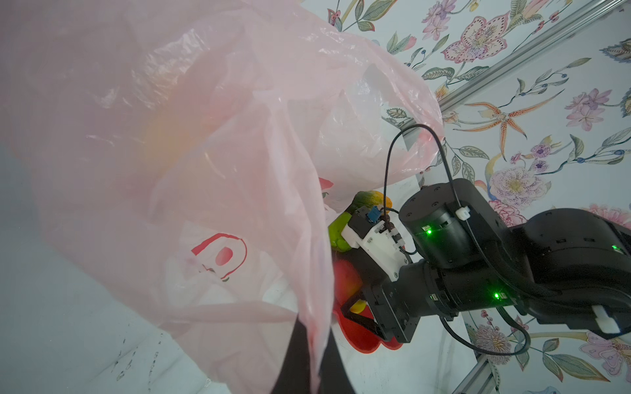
Operator: Please report the distance between the lens and the surface at (496, 377).
A) 614 mm B) 341 mm C) 1104 mm D) 190 mm
Robot: A
Operator: Guess how far the surface at (426, 64) is from the lens.
A) 1214 mm B) 665 mm C) 364 mm D) 2217 mm
Robot: B
Operator: Of the two, the surface at (361, 338) and the surface at (438, 63), which is closest to the camera?
A) the surface at (361, 338) B) the surface at (438, 63)
Robot: A
